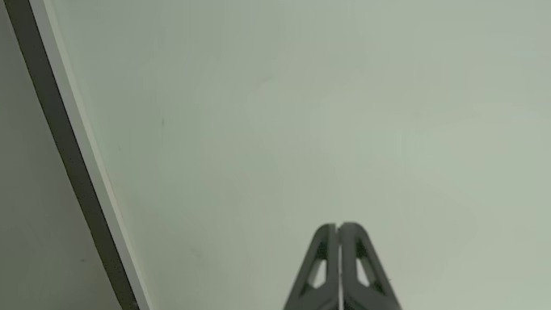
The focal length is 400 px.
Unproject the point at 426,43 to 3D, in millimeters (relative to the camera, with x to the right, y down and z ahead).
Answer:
(223, -164, 573)

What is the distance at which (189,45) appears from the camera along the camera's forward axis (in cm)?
63.6

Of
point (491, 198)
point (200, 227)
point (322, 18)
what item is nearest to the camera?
point (322, 18)

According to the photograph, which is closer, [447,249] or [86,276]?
[447,249]

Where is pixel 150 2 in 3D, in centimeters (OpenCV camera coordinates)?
(-17.6, -21.7, 61.9)

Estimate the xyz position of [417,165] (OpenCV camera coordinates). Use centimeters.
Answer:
(24.4, 1.6, 65.4)

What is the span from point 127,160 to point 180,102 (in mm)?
160

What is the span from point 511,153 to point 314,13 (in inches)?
15.47

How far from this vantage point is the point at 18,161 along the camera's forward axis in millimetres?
667

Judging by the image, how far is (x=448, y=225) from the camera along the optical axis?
695 mm

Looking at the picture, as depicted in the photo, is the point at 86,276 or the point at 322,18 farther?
the point at 86,276

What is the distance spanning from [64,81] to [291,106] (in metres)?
0.362

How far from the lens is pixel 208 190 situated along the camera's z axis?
2.438 ft

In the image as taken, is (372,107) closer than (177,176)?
Yes

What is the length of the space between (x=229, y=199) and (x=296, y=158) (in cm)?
15.6

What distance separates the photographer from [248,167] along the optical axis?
2.328ft

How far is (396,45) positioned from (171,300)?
712mm

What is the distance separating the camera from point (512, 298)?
74.1cm

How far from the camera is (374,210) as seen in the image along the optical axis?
704 millimetres

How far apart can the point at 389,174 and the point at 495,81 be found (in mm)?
223

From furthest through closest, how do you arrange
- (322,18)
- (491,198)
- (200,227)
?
(200,227) > (491,198) > (322,18)

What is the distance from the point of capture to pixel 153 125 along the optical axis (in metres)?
0.704

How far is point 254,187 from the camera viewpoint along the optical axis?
725 mm
